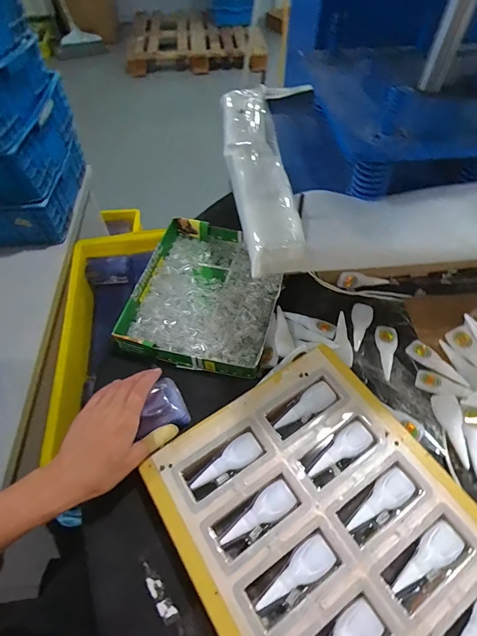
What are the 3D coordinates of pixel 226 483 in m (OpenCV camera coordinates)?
(-0.013, 0.179, 0.386)

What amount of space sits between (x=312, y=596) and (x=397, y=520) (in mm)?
112

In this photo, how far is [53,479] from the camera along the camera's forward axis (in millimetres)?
343

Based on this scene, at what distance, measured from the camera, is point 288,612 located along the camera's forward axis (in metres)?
0.328

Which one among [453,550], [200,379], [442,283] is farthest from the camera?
[442,283]

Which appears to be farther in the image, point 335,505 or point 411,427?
point 411,427

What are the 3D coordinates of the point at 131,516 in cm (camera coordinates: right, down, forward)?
(-11.9, 22.2, 40.0)

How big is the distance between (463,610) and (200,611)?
0.799 feet

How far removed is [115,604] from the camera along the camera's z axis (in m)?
0.363

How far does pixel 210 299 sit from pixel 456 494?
0.396 m

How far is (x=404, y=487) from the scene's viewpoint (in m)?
0.384

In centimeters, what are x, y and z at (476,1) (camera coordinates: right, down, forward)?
(26.4, -35.1, 39.6)

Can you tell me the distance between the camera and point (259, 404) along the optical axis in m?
0.434

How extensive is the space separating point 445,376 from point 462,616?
254 mm

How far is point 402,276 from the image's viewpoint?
1.924ft

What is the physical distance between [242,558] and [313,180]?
17.62 inches

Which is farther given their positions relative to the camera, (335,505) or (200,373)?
(200,373)

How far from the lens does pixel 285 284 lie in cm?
57.1

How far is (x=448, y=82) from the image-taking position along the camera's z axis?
46.6 cm

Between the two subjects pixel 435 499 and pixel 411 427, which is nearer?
pixel 435 499

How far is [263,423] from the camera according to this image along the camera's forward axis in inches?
16.69

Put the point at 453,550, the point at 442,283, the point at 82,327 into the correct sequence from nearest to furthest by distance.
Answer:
the point at 453,550
the point at 442,283
the point at 82,327

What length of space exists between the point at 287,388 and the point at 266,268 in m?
0.151
